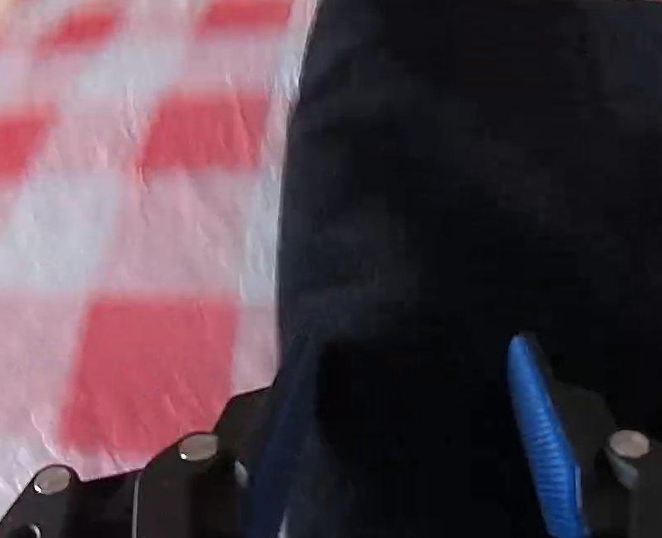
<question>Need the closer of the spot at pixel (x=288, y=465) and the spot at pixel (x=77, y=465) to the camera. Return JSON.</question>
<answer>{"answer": "spot at pixel (x=288, y=465)"}</answer>
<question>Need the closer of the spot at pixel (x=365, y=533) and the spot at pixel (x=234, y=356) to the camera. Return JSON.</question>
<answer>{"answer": "spot at pixel (x=365, y=533)"}</answer>
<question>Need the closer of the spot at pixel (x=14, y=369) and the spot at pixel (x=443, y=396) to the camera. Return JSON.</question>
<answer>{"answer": "spot at pixel (x=443, y=396)"}</answer>
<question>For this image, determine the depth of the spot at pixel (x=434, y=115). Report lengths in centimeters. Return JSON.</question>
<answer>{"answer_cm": 16.6}</answer>
